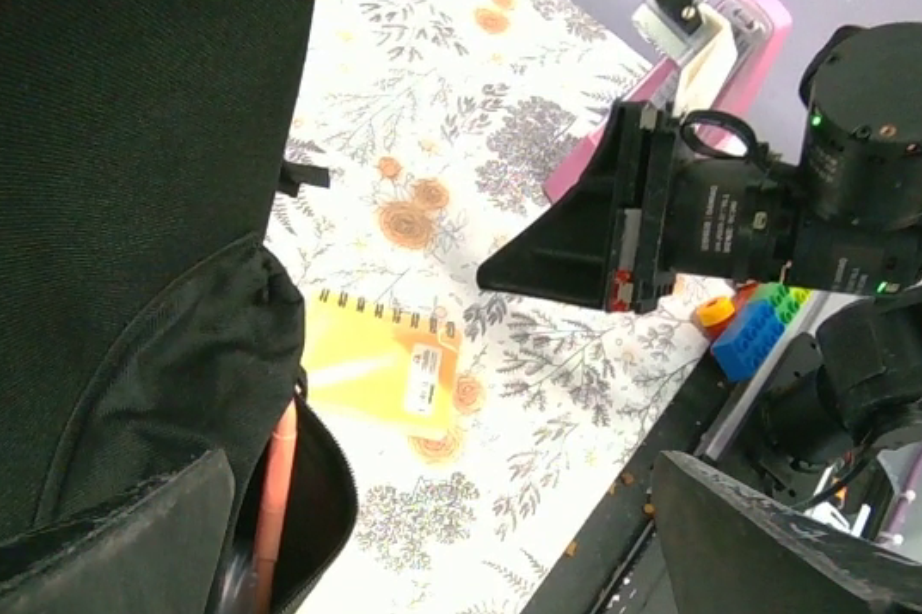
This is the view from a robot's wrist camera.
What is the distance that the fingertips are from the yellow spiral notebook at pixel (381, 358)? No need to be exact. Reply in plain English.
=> The Euclidean distance from the gripper fingertips to the yellow spiral notebook at pixel (381, 358) is 35 cm.
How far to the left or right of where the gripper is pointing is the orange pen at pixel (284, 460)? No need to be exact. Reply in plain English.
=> Measured left/right from the fingertips, the orange pen at pixel (284, 460) sits 7 cm to the left.
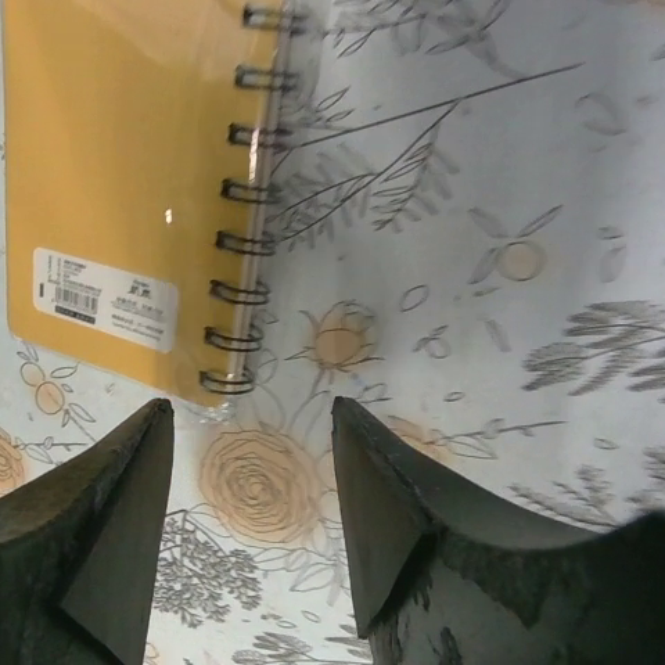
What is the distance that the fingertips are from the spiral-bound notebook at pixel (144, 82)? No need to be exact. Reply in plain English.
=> The Euclidean distance from the gripper fingertips to the spiral-bound notebook at pixel (144, 82) is 9 cm.
